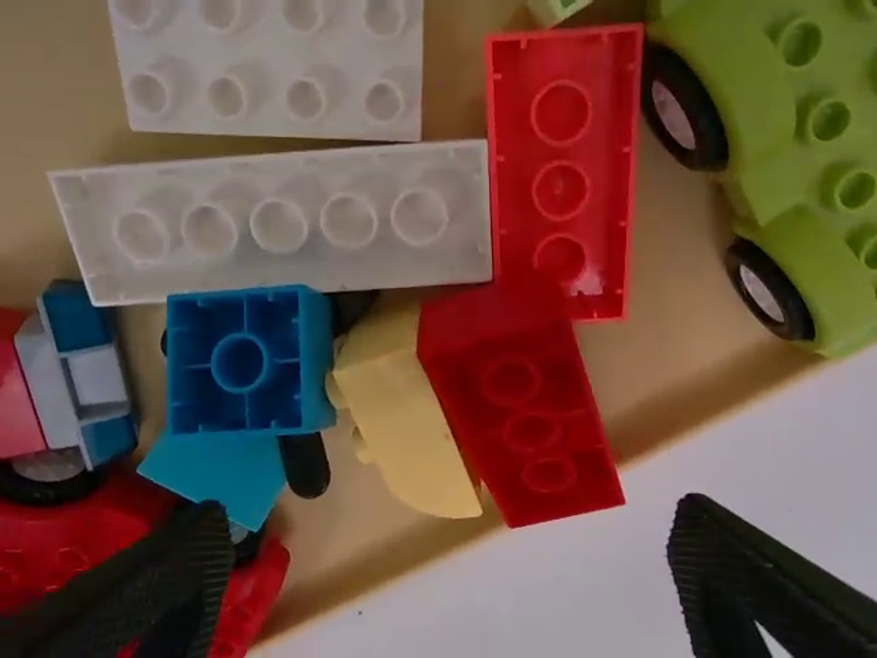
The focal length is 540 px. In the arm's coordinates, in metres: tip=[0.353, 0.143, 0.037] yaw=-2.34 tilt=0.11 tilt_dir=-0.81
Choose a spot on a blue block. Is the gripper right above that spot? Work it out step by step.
Blue block: pixel (251, 357)
Going straight down, the gripper lands at: (451, 441)
Offset right in the image ~ -0.046 m
Offset up in the image ~ 0.018 m
Image right, in the arm's axes = (cos(yaw), sin(yaw)) = (cos(-2.34), sin(-2.34)) = (-0.696, -0.718)
Image up, in the arm's axes = (-sin(yaw), cos(yaw)) = (0.718, -0.696)
Move = offset right * image right + offset up * image up = -0.046 * (-0.696, -0.718) + 0.018 * (0.718, -0.696) = (0.045, 0.020) m
Goal = tip + move = (0.353, 0.143) + (0.045, 0.020) = (0.398, 0.163) m
Distance to move = sqrt(0.045**2 + 0.020**2) = 0.049 m
Lined up (within 0.02 m)? 0.049 >= 0.02, so no
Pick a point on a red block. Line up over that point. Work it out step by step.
Red block: pixel (562, 85)
Going straight down, the gripper lands at: (451, 441)
Offset right in the image ~ 0.023 m
Offset up in the image ~ 0.075 m
Image right, in the arm's axes = (cos(yaw), sin(yaw)) = (cos(-2.34), sin(-2.34)) = (-0.696, -0.718)
Image up, in the arm's axes = (-sin(yaw), cos(yaw)) = (0.718, -0.696)
Move = offset right * image right + offset up * image up = 0.023 * (-0.696, -0.718) + 0.075 * (0.718, -0.696) = (0.038, -0.069) m
Goal = tip + move = (0.353, 0.143) + (0.038, -0.069) = (0.391, 0.074) m
Distance to move = sqrt(0.038**2 + (-0.069)**2) = 0.079 m
Lined up to begin with (within 0.02 m)? 0.079 >= 0.02, so no
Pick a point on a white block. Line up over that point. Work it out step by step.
White block: pixel (217, 67)
Going straight down, the gripper lands at: (451, 441)
Offset right in the image ~ -0.050 m
Offset up in the image ~ 0.080 m
Image right, in the arm's axes = (cos(yaw), sin(yaw)) = (cos(-2.34), sin(-2.34)) = (-0.696, -0.718)
Image up, in the arm's axes = (-sin(yaw), cos(yaw)) = (0.718, -0.696)
Move = offset right * image right + offset up * image up = -0.050 * (-0.696, -0.718) + 0.080 * (0.718, -0.696) = (0.092, -0.020) m
Goal = tip + move = (0.353, 0.143) + (0.092, -0.020) = (0.445, 0.123) m
Distance to move = sqrt(0.092**2 + (-0.020)**2) = 0.094 m
Lined up to begin with (within 0.02 m)? 0.094 >= 0.02, so no
